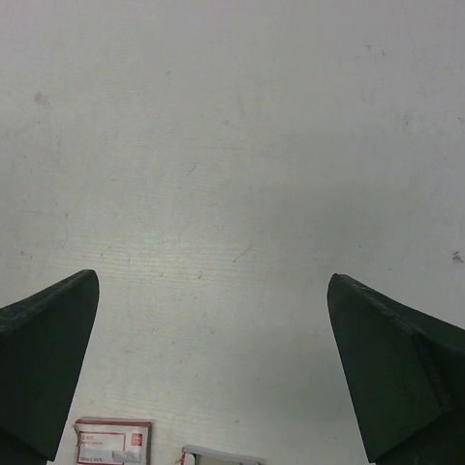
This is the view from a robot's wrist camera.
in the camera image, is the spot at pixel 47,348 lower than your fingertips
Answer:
Yes.
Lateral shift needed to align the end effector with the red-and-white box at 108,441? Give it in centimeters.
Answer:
Left: 9.4 cm.
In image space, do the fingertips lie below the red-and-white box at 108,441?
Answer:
No.
